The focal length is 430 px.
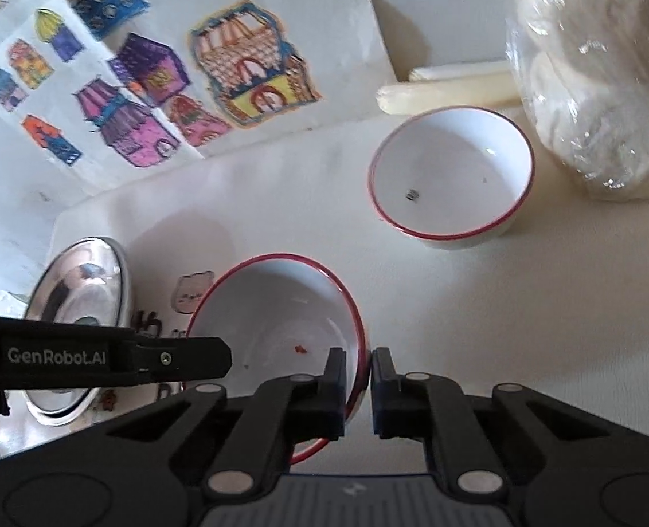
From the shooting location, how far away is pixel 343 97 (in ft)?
0.951

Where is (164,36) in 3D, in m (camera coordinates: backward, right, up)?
(-0.258, -0.118, 0.161)

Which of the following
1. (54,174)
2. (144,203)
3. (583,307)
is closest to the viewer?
(583,307)

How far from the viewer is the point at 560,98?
0.163 meters

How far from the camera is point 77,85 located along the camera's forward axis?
0.975 ft

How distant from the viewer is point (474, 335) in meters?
0.199

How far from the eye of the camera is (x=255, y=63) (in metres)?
0.277

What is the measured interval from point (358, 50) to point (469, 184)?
117 millimetres

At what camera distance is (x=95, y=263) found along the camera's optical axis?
1.097 feet

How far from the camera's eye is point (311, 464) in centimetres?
20.6

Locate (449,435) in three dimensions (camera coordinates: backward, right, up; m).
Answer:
(-0.069, 0.022, -0.031)

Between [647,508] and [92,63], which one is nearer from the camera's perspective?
[647,508]

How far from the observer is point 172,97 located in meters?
0.307

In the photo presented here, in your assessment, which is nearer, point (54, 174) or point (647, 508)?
point (647, 508)

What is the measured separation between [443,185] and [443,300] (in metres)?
0.071

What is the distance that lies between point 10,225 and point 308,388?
66.3 centimetres

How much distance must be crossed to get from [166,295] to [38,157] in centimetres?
25.4

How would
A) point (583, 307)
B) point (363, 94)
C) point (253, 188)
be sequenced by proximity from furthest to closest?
1. point (253, 188)
2. point (363, 94)
3. point (583, 307)

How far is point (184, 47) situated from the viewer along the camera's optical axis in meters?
0.266

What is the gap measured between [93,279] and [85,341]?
271 millimetres

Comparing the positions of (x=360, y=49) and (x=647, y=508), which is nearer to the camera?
(x=647, y=508)

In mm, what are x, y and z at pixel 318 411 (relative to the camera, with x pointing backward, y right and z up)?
(-90, -2, -33)

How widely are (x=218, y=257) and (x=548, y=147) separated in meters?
0.228
